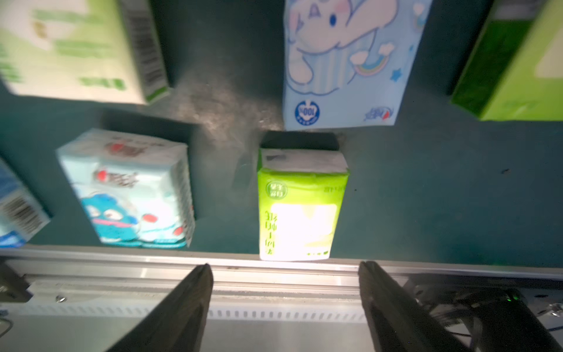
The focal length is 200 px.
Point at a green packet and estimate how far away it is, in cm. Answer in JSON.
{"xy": [302, 177], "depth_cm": 10.7}
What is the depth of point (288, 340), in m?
0.289
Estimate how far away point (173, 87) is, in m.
0.105
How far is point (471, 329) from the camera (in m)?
0.208
